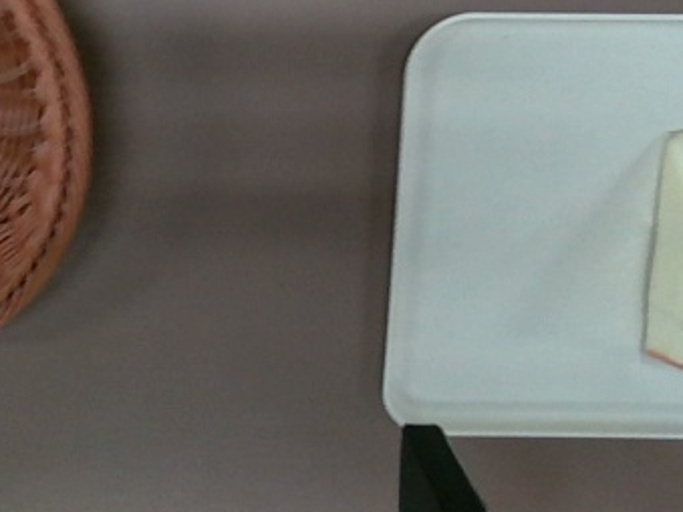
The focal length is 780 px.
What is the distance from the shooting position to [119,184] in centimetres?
44.3

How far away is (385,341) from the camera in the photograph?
0.501 m

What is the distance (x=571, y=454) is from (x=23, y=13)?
43.5cm

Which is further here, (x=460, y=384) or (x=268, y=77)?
(x=460, y=384)

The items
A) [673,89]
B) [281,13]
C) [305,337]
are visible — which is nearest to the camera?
[281,13]

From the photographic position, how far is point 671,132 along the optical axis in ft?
1.502

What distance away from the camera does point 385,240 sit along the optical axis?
0.473 metres

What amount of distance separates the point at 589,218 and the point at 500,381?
0.118 meters

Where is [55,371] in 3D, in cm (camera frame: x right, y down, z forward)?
(-18.5, 7.5, 49.4)

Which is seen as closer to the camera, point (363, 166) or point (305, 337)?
point (363, 166)

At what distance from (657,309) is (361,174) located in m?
0.190

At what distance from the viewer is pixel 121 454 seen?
1.723 feet

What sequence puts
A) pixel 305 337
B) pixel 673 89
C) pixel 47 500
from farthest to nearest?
pixel 47 500
pixel 305 337
pixel 673 89

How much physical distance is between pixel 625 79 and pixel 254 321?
25.4 cm

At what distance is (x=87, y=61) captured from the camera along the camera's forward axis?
411 millimetres

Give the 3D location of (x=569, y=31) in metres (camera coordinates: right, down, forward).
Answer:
(0.121, -0.121, 0.429)

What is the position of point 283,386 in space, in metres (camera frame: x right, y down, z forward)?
(-0.039, 0.083, 0.511)

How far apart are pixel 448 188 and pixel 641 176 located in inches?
4.30

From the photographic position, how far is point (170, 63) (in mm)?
416

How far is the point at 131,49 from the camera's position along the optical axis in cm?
41.1

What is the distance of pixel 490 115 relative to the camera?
0.445 m

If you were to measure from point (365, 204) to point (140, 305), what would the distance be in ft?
0.499

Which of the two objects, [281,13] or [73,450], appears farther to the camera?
[73,450]
